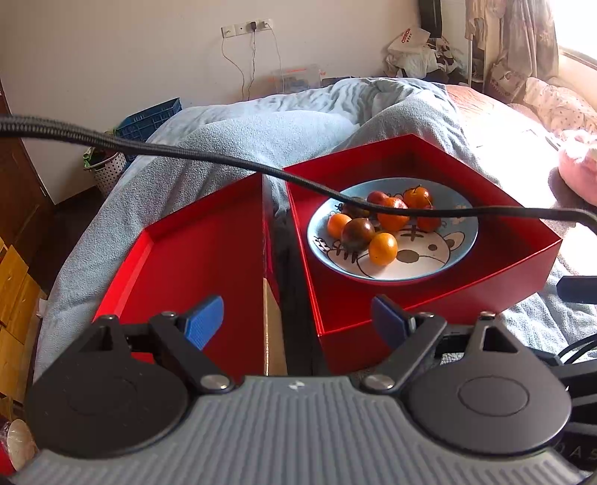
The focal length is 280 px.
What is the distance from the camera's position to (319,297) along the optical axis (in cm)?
28.9

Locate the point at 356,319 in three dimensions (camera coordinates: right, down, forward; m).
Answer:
(0.057, 0.082, 0.261)

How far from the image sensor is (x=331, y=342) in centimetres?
19.0

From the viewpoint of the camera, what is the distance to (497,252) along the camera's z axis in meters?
0.253

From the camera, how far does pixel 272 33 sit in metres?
1.647

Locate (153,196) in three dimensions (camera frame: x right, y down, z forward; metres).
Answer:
(-0.252, -0.067, 0.443)

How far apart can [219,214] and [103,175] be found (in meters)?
1.697

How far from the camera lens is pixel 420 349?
0.076 m

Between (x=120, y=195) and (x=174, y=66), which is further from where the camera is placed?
(x=174, y=66)

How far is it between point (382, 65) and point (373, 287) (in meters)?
2.358

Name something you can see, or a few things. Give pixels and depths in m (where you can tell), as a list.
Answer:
- blue cartoon plate [440,257]: 0.283 m
- red box [522,269]: 0.172 m
- black cable [186,155]

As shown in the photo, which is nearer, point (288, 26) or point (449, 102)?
point (449, 102)

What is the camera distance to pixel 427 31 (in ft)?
5.807

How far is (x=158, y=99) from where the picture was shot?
1.728 m

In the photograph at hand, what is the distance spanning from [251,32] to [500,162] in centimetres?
182.6

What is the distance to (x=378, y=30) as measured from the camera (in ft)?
5.823

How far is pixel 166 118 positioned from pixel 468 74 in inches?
91.36
